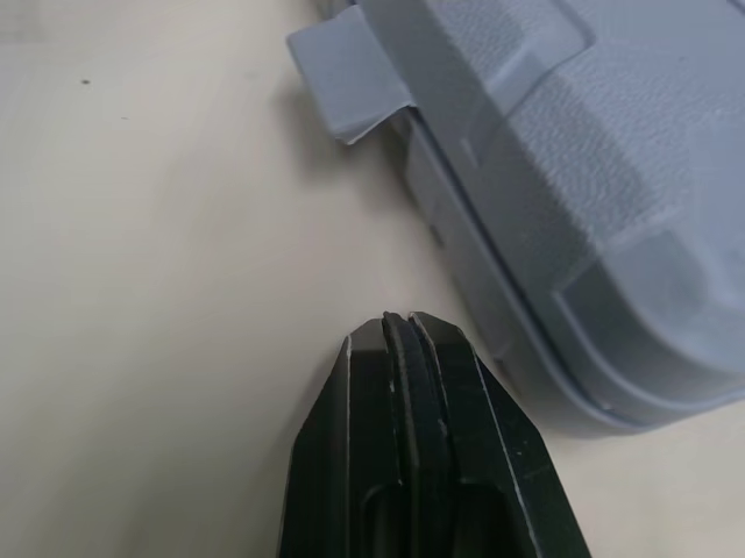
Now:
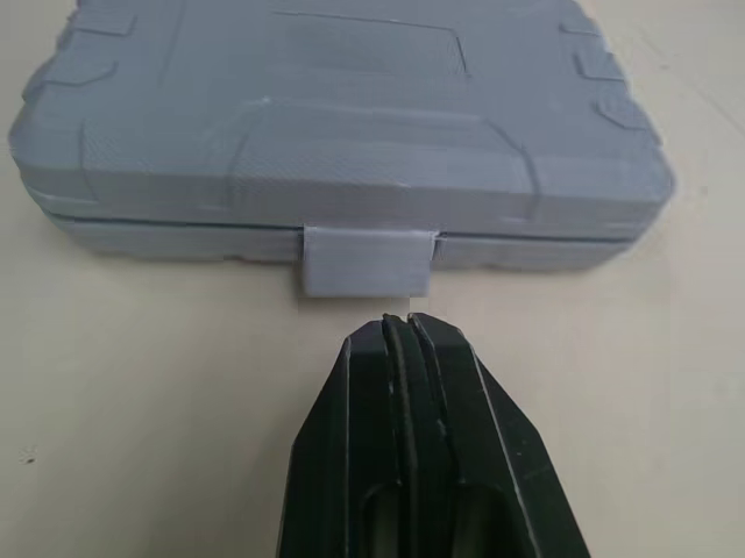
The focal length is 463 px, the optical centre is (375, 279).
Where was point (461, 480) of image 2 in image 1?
on the gripper
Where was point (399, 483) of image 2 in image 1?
on the gripper
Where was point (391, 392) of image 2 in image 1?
on the gripper
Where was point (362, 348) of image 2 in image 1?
on the gripper
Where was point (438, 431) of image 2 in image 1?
on the gripper
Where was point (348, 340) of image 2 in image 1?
on the gripper
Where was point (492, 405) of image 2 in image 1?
on the gripper
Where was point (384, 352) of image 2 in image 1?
on the gripper
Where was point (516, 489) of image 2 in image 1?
on the gripper
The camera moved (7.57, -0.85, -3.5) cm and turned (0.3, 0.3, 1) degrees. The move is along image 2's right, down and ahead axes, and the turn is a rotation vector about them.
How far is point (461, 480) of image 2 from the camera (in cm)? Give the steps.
In image 1: it moves with the camera, so can't triangulate
Depth by eye ~ 5.5 cm
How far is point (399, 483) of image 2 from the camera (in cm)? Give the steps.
In image 1: it moves with the camera, so can't triangulate
Depth by eye ~ 5.6 cm
